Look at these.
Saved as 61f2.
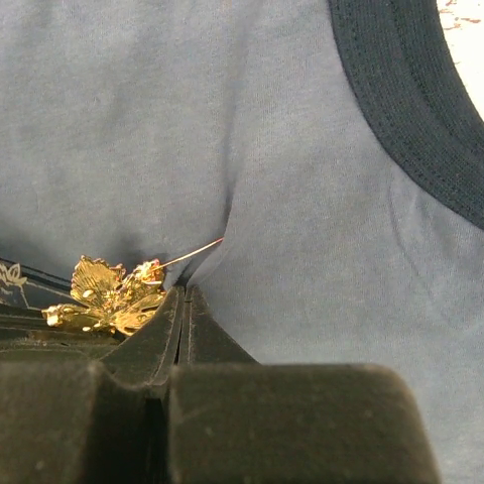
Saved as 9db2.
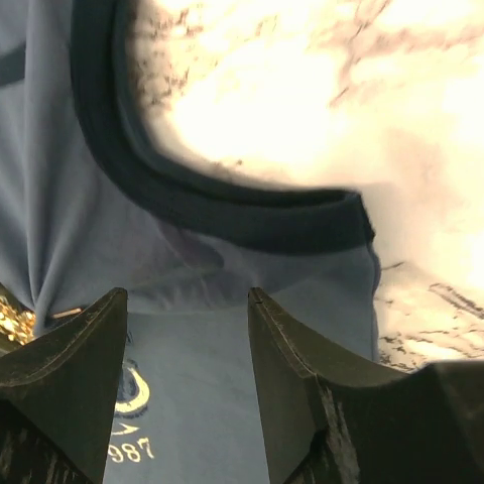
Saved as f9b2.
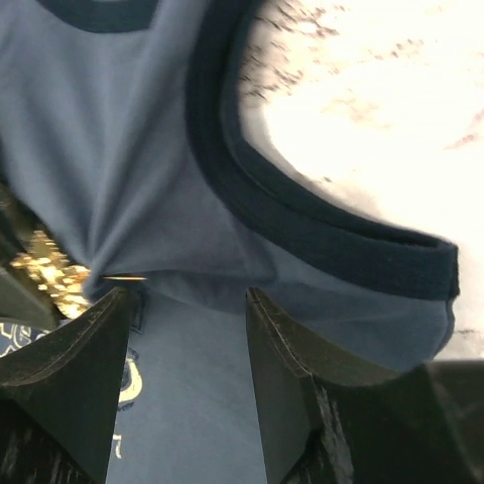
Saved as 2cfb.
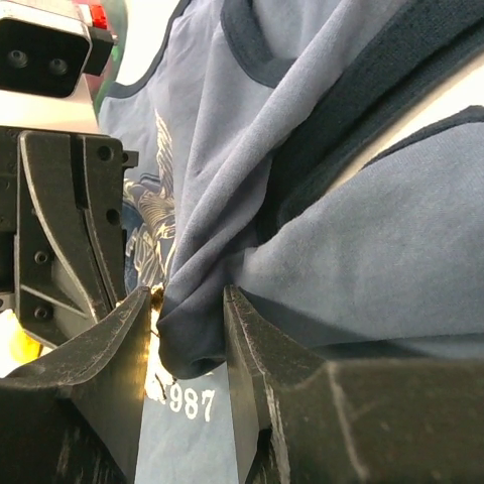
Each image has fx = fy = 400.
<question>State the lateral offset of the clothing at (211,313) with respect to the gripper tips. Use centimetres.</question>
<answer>right by 0.9 cm</answer>
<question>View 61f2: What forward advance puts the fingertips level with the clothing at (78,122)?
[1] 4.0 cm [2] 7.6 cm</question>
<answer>[1]</answer>
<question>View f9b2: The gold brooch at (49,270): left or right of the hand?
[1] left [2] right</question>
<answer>[1]</answer>
